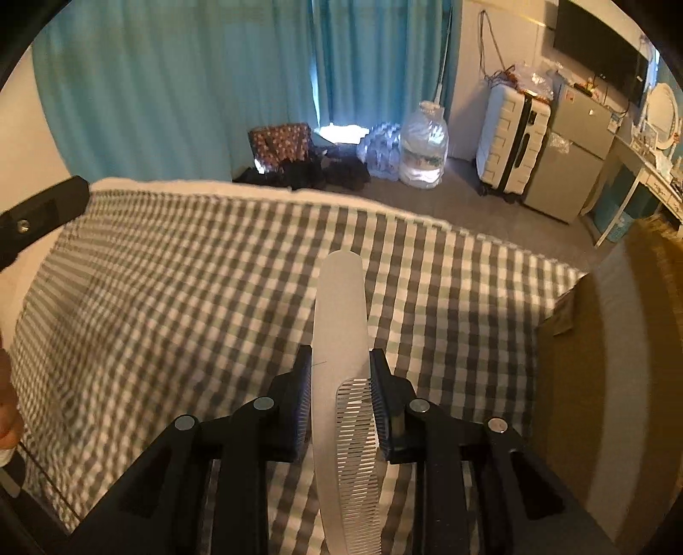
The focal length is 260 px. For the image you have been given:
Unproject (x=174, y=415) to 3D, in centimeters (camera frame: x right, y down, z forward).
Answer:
(-13.8, 10.6, 16.5)

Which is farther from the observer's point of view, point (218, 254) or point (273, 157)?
point (273, 157)

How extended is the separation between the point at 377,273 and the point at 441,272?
5.6 cm

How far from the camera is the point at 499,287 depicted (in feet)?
0.687

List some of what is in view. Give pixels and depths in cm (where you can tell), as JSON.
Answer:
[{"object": "brown cardboard box", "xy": [606, 362]}, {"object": "checkered cloth", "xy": [192, 299], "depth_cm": 22.5}, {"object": "white comb", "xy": [339, 324], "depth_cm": 11.8}]

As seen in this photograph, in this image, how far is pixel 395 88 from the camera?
4.394ft

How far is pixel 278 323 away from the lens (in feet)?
0.681

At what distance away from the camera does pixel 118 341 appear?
199 millimetres

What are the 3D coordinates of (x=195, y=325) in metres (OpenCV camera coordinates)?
(-0.132, 0.036, 0.211)

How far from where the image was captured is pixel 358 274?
0.133 metres

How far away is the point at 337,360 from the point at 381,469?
0.329ft

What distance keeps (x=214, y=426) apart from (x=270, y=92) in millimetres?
1634

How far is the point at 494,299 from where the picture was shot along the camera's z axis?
205mm

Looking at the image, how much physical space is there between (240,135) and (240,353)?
133.5 centimetres

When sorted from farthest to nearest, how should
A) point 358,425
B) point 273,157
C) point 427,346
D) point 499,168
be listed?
point 273,157, point 499,168, point 427,346, point 358,425

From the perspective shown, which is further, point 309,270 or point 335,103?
point 335,103

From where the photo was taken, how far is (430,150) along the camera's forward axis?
3.569ft

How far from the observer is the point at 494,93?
36.70 inches
